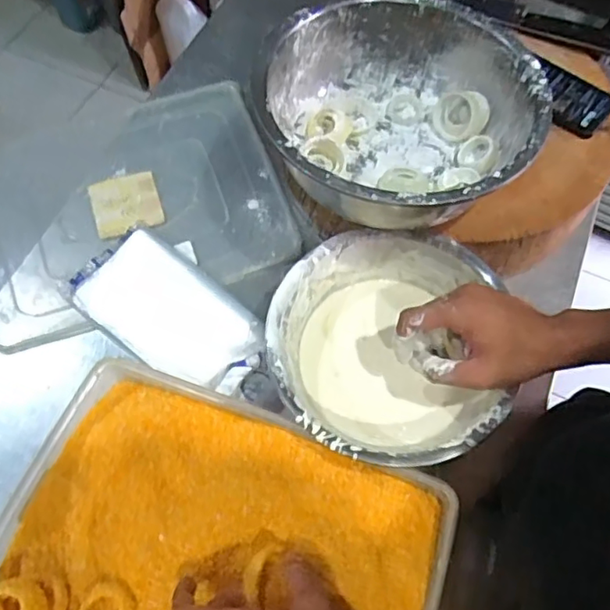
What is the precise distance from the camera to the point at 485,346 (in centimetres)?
49.1

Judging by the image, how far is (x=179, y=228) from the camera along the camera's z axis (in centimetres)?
68.1

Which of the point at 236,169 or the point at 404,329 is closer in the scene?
the point at 404,329

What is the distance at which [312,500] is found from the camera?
0.51 meters

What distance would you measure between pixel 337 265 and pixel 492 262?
0.17 meters

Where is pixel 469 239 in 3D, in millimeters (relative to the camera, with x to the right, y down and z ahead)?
(169, -68, 588)

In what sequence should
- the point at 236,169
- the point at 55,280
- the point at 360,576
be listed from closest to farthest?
the point at 360,576
the point at 55,280
the point at 236,169

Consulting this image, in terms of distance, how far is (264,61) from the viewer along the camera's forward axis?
21.35 inches

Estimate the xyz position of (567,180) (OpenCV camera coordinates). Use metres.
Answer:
(0.294, -0.139, 0.634)

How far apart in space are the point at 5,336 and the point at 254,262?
0.902 ft

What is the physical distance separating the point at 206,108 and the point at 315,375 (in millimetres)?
390

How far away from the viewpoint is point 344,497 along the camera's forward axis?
20.36 inches

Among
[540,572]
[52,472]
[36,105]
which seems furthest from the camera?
[36,105]

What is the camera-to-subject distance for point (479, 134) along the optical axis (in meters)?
0.63

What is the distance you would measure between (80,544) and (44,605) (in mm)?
60

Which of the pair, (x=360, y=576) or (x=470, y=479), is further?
(x=470, y=479)

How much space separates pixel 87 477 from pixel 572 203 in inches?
22.41

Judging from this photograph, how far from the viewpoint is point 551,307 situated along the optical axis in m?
0.65

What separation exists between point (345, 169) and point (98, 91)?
4.852 ft

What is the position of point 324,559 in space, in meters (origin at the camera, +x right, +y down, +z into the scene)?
(0.016, 0.210, 0.484)

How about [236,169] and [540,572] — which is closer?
[540,572]

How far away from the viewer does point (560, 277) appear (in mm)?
676

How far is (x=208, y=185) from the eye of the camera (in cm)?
71.4
